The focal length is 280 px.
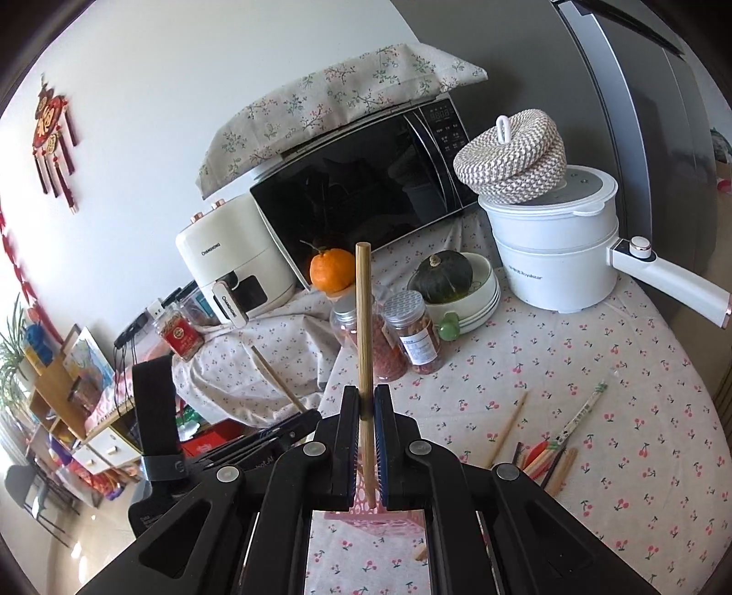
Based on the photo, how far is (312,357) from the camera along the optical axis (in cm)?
66.8

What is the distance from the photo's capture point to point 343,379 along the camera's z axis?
494 millimetres

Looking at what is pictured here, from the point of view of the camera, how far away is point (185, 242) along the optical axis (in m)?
0.537

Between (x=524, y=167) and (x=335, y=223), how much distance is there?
0.368 meters

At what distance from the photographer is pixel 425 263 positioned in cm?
46.1

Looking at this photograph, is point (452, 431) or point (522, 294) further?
point (522, 294)

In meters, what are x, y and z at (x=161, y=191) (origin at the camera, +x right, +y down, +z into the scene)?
(-0.682, -0.432, 0.668)

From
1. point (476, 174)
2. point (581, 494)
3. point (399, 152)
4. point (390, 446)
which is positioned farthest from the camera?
point (399, 152)

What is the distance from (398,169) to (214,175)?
13.64 inches

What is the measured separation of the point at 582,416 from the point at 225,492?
33.7 centimetres

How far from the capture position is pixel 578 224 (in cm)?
26.0

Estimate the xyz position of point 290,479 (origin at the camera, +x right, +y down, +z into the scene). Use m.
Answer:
(-0.021, 0.042, 0.064)

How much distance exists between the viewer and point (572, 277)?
0.313 meters

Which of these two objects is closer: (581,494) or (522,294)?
(581,494)

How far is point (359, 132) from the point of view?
1.445 feet

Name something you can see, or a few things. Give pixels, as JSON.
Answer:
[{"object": "pink holder", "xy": [366, 511]}]

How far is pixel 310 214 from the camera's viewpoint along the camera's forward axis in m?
0.510

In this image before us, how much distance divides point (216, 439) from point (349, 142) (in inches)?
41.21
